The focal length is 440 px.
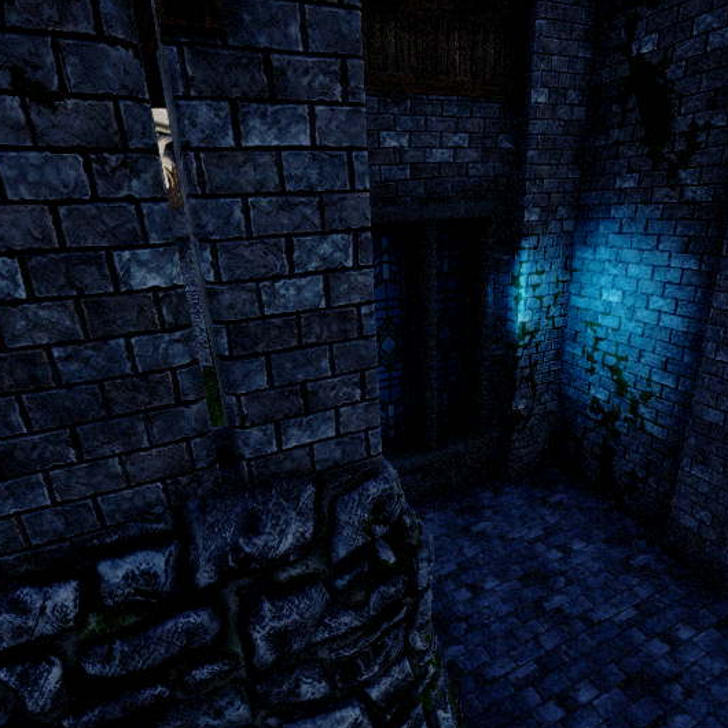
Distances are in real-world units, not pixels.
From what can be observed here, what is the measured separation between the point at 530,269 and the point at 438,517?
4038mm

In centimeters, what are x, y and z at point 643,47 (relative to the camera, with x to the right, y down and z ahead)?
(345, -391, 524)

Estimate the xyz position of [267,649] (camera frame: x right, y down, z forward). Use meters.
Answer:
(-0.51, 1.51, 2.37)

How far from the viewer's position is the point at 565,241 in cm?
651

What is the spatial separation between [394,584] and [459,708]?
5.32ft

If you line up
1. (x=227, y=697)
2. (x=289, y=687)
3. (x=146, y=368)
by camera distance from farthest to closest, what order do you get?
(x=289, y=687) > (x=227, y=697) > (x=146, y=368)

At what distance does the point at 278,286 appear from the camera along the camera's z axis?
214 centimetres

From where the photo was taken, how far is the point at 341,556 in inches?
97.0

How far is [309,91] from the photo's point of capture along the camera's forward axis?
194 centimetres

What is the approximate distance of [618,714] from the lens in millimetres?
4086

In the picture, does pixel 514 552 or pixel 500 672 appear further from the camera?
pixel 514 552

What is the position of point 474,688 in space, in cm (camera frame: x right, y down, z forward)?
(112, 327, 442)

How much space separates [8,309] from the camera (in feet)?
5.85

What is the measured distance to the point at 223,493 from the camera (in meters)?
2.36

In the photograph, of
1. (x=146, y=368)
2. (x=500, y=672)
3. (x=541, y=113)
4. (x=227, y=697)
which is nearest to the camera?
(x=146, y=368)

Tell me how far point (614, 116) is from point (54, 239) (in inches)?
264

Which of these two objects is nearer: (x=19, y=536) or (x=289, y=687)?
(x=19, y=536)

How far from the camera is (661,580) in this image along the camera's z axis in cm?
545

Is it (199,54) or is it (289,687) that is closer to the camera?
(199,54)

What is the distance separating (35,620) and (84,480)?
2.05 feet

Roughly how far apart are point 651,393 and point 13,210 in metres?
6.87

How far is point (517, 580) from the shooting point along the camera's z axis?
18.4ft

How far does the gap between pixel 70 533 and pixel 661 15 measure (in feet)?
24.5
